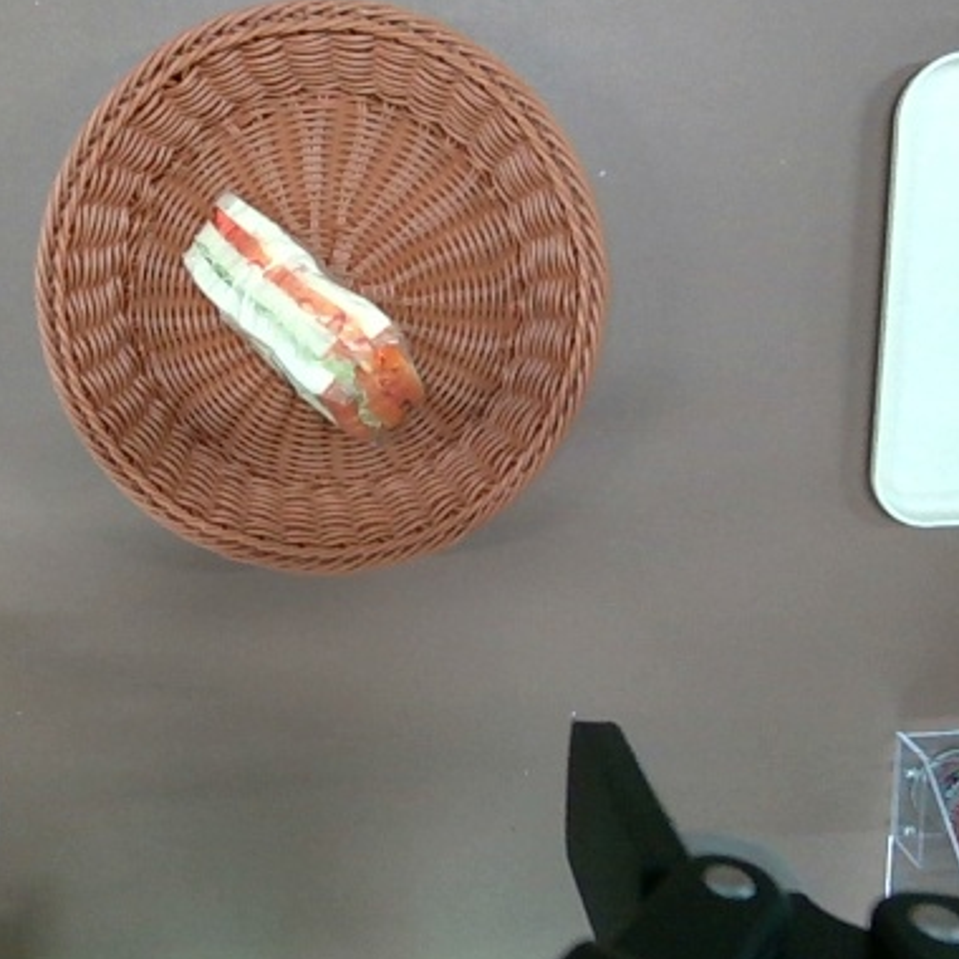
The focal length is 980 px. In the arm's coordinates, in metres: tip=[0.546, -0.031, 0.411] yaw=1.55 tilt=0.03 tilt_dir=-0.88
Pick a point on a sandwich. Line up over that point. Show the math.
Sandwich: pixel (296, 309)
Spot straight below the gripper: (344, 421)
Error right in the image ≈ -0.022 m
Error up in the image ≈ 0.049 m
Image right, in the arm's axes = (cos(yaw), sin(yaw)) = (cos(1.55), sin(1.55)) = (0.021, 1.000)
Image up, in the arm's axes = (-sin(yaw), cos(yaw)) = (-1.000, 0.021)
Move = error right × image right + error up × image up = -0.022 × (0.021, 1.000) + 0.049 × (-1.000, 0.021) = (-0.049, -0.021) m
Goal = tip + move = (0.546, -0.031) + (-0.049, -0.021) = (0.497, -0.052) m
Length of the move = √((-0.049)² + (-0.021)²) = 0.053 m
Lined up to begin with (within 0.02 m)? 0.053 ≥ 0.02, so no
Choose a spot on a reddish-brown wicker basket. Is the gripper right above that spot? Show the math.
Reddish-brown wicker basket: pixel (129, 384)
Spot straight below the gripper: (344, 421)
Error right in the image ≈ -0.122 m
Error up in the image ≈ 0.002 m
Image right, in the arm's axes = (cos(yaw), sin(yaw)) = (cos(1.55), sin(1.55)) = (0.021, 1.000)
Image up, in the arm's axes = (-sin(yaw), cos(yaw)) = (-1.000, 0.021)
Move = error right × image right + error up × image up = -0.122 × (0.021, 1.000) + 0.002 × (-1.000, 0.021) = (-0.005, -0.122) m
Goal = tip + move = (0.546, -0.031) + (-0.005, -0.122) = (0.541, -0.153) m
Length of the move = √((-0.005)² + (-0.122)²) = 0.122 m
Lined up (within 0.02 m)? 0.122 ≥ 0.02, so no
